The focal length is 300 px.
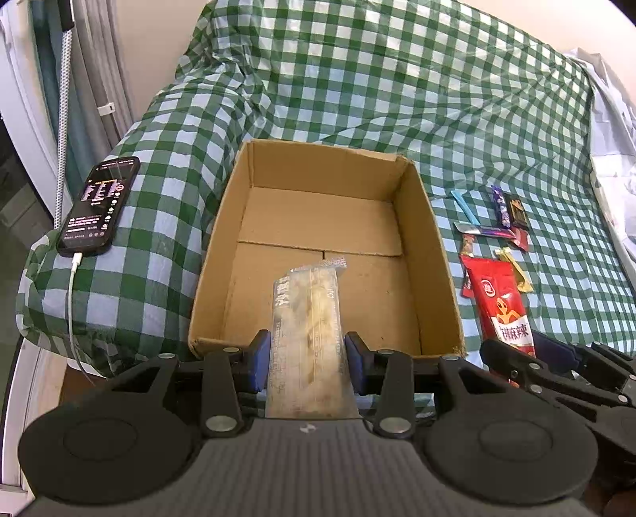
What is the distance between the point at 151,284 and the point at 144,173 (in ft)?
0.502

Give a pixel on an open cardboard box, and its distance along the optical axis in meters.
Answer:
[421, 255], 0.387 meters

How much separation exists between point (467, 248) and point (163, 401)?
21.51 inches

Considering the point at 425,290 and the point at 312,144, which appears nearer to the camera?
the point at 425,290

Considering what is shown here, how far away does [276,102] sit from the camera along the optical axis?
0.616 m

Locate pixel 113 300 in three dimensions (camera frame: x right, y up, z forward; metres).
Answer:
(-0.187, -0.033, 0.235)

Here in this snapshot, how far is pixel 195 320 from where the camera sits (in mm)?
258

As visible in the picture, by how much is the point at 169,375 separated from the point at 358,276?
0.359m

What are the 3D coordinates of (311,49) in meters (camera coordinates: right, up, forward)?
(0.004, 0.491, 0.541)

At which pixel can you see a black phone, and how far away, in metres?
(99, 205), 0.267 metres

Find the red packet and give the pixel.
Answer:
[504,302]

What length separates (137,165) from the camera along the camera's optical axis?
31.7cm

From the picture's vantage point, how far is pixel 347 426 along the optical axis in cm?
5.9

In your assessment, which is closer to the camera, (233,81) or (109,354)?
(109,354)

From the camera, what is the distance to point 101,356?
251mm

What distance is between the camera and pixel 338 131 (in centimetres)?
63.1

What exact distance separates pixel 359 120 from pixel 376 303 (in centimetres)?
45.2

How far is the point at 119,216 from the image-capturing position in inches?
10.96

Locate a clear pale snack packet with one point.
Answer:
(308, 318)

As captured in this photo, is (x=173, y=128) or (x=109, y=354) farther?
(x=173, y=128)

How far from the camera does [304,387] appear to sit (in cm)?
11.9
